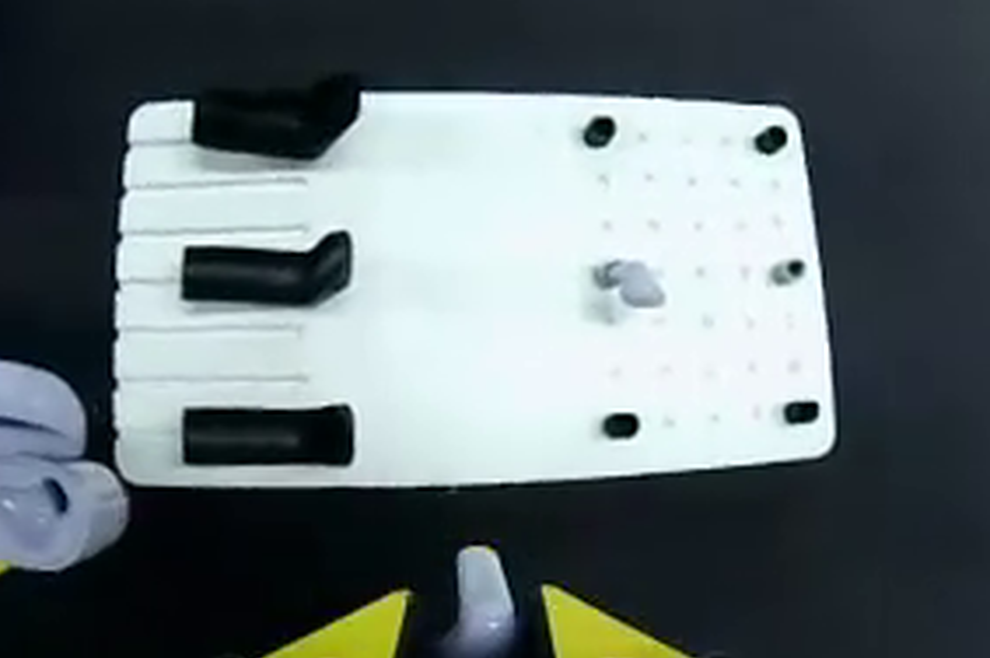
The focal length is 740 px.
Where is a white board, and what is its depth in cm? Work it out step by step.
Position in the image: (477, 348)
Edge pixels: (475, 96), (475, 484)
Span in the image = 484 - 96 = 388 px
True span ≈ 15.8 cm
Distance = focal length · true span / span in the image = 740 · 15.8 / 388 = 30.1 cm
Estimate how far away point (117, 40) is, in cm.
29.0
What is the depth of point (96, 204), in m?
0.280
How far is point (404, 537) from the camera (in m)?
0.277
